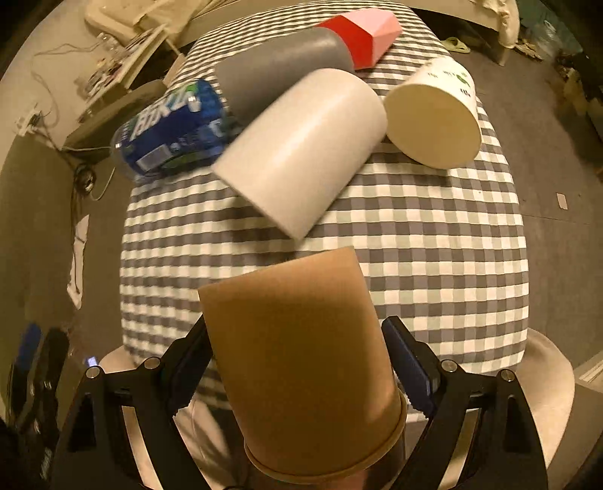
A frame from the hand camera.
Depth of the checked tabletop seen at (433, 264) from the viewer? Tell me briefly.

It's roughly 14.1 cm from the lens.

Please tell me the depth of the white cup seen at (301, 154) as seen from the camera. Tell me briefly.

10.8 cm from the camera.

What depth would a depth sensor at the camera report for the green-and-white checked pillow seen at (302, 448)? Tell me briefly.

The camera can't see the green-and-white checked pillow from here.

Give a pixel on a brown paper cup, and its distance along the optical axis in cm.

(301, 362), 7.9 cm

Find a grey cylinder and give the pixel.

(279, 71)

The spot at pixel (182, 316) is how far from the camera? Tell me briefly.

The camera is 17.6 cm from the spot at pixel (182, 316).

